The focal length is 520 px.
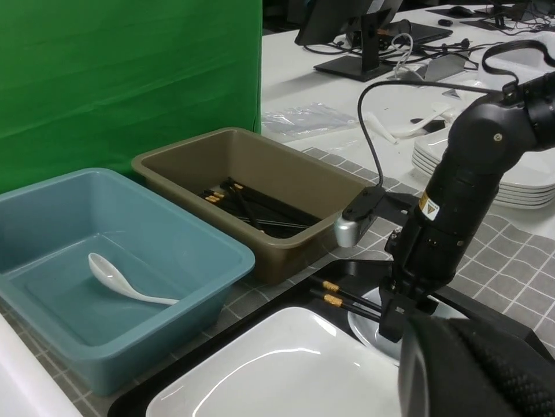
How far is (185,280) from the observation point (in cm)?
63.9

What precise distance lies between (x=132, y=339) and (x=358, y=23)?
1.43 m

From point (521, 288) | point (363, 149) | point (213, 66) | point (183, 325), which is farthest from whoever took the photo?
point (363, 149)

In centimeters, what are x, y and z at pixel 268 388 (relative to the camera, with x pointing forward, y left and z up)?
(51.4, 0.9, -17.8)

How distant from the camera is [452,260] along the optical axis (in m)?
0.49

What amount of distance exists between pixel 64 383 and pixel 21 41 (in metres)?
0.38

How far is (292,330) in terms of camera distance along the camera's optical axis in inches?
22.58

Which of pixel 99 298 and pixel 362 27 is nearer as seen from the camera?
pixel 99 298

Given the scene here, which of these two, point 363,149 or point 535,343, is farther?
point 363,149

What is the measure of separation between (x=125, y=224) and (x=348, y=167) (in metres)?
0.48

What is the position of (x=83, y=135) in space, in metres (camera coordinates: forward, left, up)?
(0.689, 0.260, 0.098)

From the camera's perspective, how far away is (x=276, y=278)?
656 millimetres

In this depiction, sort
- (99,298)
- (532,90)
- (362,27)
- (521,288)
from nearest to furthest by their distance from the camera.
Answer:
(532,90)
(99,298)
(521,288)
(362,27)

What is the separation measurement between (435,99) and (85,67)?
1.01m

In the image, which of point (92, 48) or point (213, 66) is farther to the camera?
point (213, 66)

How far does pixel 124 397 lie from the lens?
1.594 feet

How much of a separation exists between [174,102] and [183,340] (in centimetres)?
38.8

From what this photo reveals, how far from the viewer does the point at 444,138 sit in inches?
41.25

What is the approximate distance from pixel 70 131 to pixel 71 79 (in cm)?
6.8

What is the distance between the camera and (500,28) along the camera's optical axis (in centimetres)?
230.1

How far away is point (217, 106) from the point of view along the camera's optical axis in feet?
2.84

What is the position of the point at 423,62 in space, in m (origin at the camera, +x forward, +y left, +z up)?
(1.730, -0.470, 0.472)

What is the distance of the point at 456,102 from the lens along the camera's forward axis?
4.488 feet
